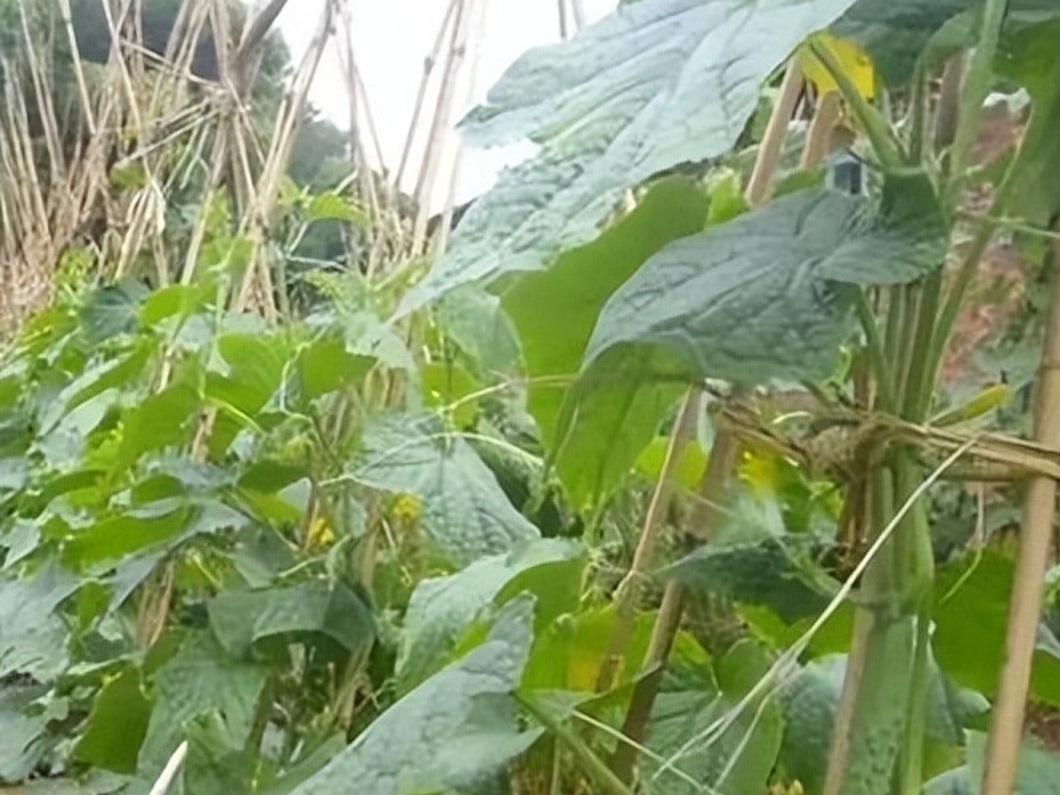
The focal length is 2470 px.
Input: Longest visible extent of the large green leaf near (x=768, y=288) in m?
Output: About 0.19 metres
